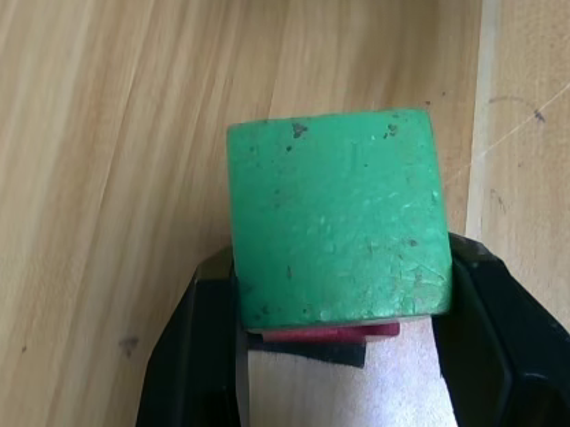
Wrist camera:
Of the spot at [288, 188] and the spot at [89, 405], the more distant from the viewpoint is the spot at [89, 405].
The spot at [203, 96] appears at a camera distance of 8.9 inches.
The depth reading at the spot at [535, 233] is 8.3 inches.
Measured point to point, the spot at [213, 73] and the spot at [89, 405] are 5.5 inches apart.
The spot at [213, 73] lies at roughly 9.0 inches from the camera.
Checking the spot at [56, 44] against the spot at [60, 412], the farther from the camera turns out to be the spot at [56, 44].
